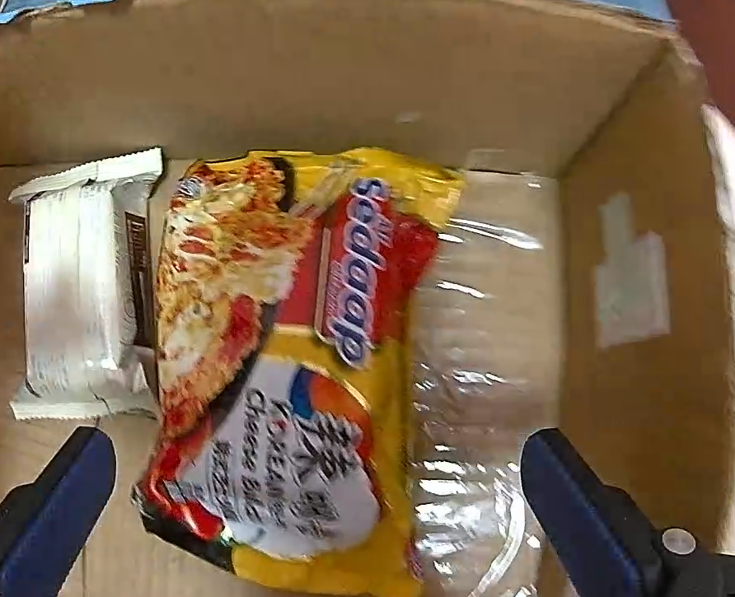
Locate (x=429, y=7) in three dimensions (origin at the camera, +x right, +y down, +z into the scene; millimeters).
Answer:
(16, -66, 102)

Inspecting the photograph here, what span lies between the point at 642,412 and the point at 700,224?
2.32 inches

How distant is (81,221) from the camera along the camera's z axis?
0.166 meters

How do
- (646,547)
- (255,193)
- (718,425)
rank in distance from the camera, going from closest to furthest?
1. (646,547)
2. (718,425)
3. (255,193)

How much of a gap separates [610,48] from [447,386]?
12.8cm

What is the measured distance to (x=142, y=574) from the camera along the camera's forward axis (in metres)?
0.174

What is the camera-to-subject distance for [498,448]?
0.185 m

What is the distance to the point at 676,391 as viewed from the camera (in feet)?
0.399

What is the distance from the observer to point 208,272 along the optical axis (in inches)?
6.29

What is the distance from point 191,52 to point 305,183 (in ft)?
0.189

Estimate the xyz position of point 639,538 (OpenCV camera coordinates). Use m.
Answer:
(0.046, 0.039, 0.068)

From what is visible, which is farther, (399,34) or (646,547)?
(399,34)

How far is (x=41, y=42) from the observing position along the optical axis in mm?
108

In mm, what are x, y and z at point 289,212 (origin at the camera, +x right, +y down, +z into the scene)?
(-25, -28, 160)

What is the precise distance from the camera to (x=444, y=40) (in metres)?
0.114

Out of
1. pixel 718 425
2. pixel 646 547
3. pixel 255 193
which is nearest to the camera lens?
pixel 646 547

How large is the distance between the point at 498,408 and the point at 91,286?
0.158m

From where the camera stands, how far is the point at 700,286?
113 millimetres

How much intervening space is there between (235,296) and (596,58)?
12.8cm

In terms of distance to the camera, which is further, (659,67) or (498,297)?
(498,297)

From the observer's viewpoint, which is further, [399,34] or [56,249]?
[56,249]

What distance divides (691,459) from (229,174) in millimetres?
170

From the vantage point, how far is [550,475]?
0.093 m
